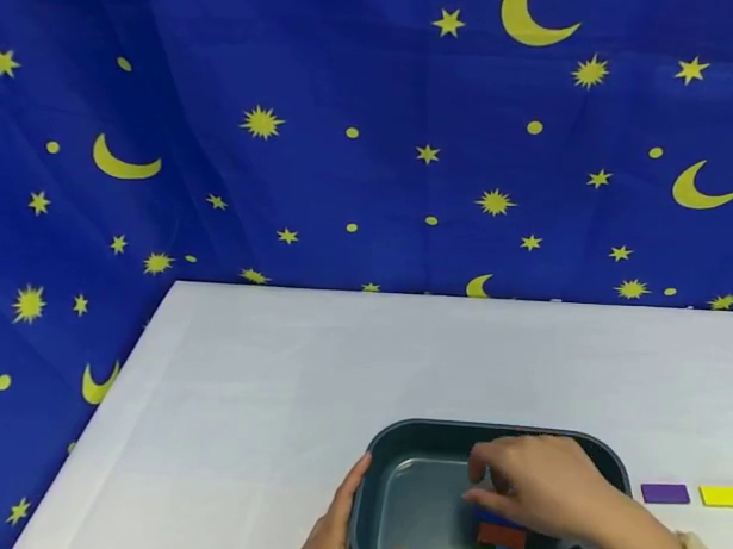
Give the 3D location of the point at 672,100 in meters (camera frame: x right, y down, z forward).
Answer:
(0.288, -0.183, 0.502)

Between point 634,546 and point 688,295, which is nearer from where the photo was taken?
point 634,546

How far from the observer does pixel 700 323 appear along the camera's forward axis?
0.696 meters

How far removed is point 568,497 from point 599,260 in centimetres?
38.2

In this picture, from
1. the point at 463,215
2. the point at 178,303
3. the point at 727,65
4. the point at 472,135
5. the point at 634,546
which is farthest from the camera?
the point at 178,303

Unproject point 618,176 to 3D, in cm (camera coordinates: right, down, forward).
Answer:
(27.1, -11.8, 57.9)

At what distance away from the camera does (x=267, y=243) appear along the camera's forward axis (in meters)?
0.716

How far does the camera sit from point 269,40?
516mm

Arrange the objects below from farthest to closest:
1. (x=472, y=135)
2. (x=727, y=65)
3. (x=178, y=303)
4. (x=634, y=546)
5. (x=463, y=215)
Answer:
(x=178, y=303) → (x=463, y=215) → (x=472, y=135) → (x=727, y=65) → (x=634, y=546)

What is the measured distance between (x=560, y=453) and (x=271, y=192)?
43.2 cm

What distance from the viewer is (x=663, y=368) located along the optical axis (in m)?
0.643

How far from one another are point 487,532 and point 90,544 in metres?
0.371

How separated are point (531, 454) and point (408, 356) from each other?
290 mm

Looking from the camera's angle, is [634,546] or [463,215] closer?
[634,546]

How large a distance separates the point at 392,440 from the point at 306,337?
19.4cm

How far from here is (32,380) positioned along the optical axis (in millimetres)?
586

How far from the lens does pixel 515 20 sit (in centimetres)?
47.7

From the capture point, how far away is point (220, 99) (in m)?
0.561

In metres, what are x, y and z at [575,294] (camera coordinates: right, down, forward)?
(0.279, 0.030, 0.728)

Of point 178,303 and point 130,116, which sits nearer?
point 130,116

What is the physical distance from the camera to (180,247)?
776 millimetres

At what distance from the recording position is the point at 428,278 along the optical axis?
0.752 meters

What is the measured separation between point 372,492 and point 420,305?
0.283 m
